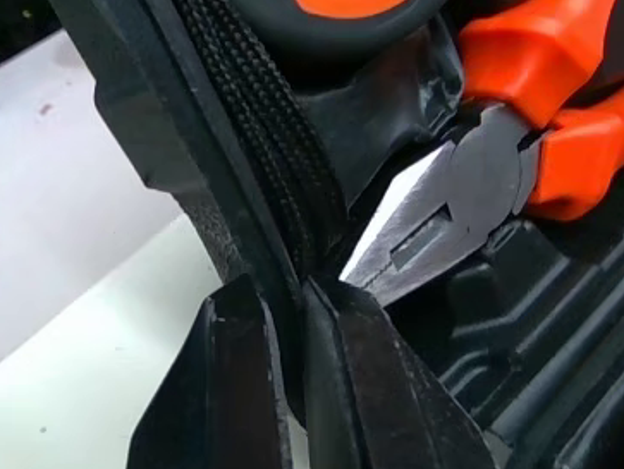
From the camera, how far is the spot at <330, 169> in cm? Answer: Depth: 10.0 cm.
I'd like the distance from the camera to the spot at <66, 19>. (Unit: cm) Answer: Somewhere near 8.6 cm.
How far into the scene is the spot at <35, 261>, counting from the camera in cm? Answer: Looks like 25.2 cm.
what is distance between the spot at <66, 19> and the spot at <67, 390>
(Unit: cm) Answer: Approximately 12.9 cm.
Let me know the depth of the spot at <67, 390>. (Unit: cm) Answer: Roughly 18.6 cm from the viewpoint.
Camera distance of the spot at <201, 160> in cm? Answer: It's about 8.7 cm away.
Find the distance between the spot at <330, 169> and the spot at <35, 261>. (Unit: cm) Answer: I get 18.8 cm.
